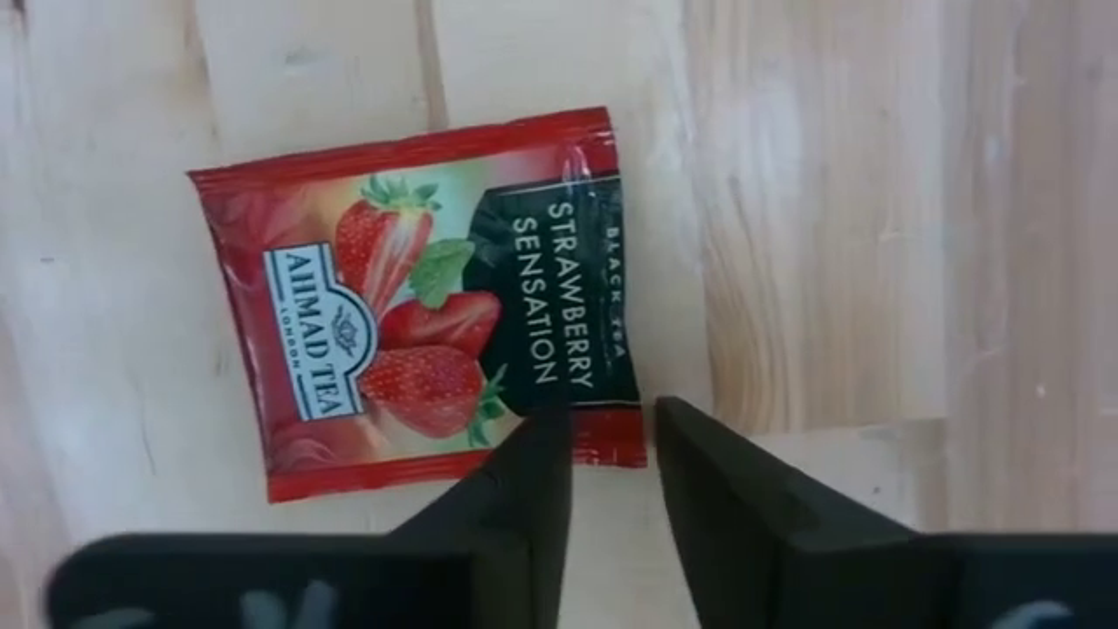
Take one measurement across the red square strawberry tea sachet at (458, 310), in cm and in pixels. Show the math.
Real size ~ 6.0 cm
Edges: (243, 344), (625, 285)
Size in the image = sqrt((625 - 243)**2 + (344 - 285)**2) = 387 px
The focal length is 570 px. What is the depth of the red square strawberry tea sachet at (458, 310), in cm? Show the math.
Depth = focal length * real size / size in the image = 570 * 6.0 / 387 = 8.8 cm
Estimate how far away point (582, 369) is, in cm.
9.2
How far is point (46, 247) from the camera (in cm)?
9.6
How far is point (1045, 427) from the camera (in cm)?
9.2
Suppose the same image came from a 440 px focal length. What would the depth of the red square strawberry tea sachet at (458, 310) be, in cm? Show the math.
Depth = focal length * real size / size in the image = 440 * 6.0 / 387 = 6.8 cm
